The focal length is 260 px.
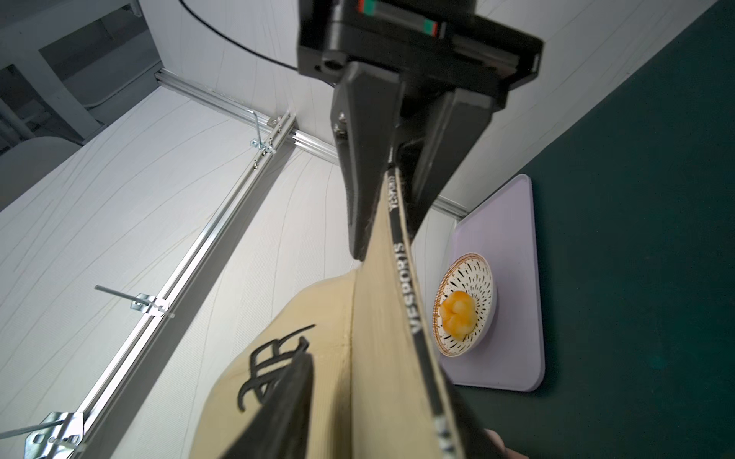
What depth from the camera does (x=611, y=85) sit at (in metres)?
0.45

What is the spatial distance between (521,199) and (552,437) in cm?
36.7

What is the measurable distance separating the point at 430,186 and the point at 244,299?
52.9 centimetres

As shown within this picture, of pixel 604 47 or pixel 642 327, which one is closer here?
pixel 642 327

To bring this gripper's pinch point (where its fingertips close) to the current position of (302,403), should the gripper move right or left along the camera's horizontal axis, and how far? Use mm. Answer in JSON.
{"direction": "left", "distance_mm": 19}

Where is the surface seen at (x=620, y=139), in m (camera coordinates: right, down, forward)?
(0.369, -0.111, 0.369)

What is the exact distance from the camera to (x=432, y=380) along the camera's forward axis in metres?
0.06

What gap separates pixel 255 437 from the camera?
61 mm

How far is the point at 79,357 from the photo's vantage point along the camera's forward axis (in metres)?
0.42

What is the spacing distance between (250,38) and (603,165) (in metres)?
0.71

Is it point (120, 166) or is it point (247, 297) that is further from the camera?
point (120, 166)

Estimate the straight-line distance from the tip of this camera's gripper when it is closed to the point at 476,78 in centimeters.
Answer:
11.4

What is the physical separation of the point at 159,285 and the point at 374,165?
0.58m

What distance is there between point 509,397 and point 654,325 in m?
0.21

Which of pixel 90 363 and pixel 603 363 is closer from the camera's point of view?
pixel 603 363

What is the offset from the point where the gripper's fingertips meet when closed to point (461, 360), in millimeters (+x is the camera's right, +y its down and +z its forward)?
(194, 207, 413)

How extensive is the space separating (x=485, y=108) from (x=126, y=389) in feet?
2.05

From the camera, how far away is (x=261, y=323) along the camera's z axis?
527 millimetres

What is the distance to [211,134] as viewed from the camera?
2.261 feet

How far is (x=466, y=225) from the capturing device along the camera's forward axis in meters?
0.70

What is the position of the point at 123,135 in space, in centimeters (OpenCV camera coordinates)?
(-57.4, -19.1, 61.5)

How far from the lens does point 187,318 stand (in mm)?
494

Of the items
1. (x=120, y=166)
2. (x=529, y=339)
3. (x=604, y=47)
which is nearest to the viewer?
(x=529, y=339)

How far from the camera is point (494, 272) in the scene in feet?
1.69

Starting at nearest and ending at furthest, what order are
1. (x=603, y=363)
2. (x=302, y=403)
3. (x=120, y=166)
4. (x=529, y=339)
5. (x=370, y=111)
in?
(x=302, y=403) < (x=370, y=111) < (x=603, y=363) < (x=529, y=339) < (x=120, y=166)

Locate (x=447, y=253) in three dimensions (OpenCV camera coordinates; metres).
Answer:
(0.244, 0.087, 0.746)

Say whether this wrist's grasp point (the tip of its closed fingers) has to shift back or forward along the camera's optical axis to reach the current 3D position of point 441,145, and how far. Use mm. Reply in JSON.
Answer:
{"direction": "forward", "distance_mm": 18}
